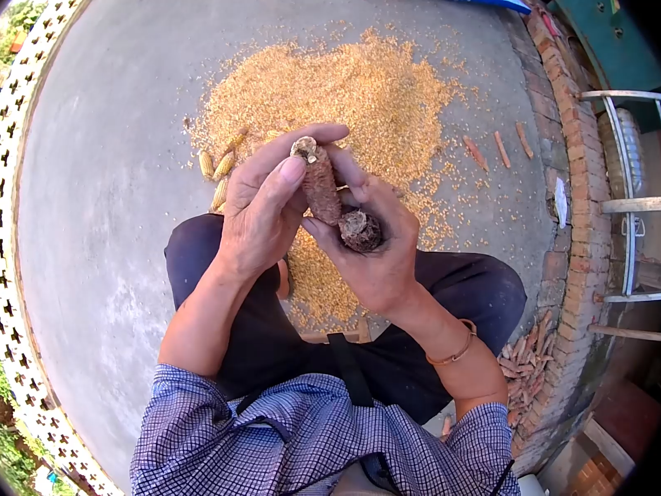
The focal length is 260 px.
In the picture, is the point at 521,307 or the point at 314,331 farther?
the point at 314,331

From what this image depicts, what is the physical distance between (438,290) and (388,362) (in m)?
0.143

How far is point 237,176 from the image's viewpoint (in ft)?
0.538

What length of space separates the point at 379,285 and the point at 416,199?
59.6 centimetres

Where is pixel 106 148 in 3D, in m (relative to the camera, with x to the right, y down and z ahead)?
(-1.024, -0.461, 0.762)

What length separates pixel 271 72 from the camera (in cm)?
70.8

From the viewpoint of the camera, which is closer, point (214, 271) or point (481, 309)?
point (214, 271)

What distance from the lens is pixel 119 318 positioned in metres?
0.835

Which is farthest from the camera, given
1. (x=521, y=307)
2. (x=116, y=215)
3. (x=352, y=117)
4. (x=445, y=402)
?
(x=116, y=215)

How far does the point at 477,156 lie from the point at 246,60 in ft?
2.870

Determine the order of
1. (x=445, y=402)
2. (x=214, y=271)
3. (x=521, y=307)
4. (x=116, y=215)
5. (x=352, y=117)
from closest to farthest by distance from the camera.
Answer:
1. (x=214, y=271)
2. (x=521, y=307)
3. (x=445, y=402)
4. (x=352, y=117)
5. (x=116, y=215)

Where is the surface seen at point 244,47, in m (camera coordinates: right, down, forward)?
(-0.312, -0.760, 0.699)

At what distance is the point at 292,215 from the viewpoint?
217mm

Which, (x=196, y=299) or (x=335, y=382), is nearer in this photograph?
(x=196, y=299)

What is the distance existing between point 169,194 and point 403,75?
905 millimetres

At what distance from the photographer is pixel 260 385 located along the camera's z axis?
14.18 inches

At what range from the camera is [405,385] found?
350mm

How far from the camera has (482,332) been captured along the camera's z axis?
0.973 ft

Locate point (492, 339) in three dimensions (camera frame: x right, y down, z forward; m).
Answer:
(0.233, 0.129, 0.291)

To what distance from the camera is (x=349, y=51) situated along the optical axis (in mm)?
683

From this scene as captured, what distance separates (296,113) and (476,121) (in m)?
0.614

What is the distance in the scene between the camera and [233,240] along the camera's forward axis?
177 millimetres

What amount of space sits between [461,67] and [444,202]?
546mm
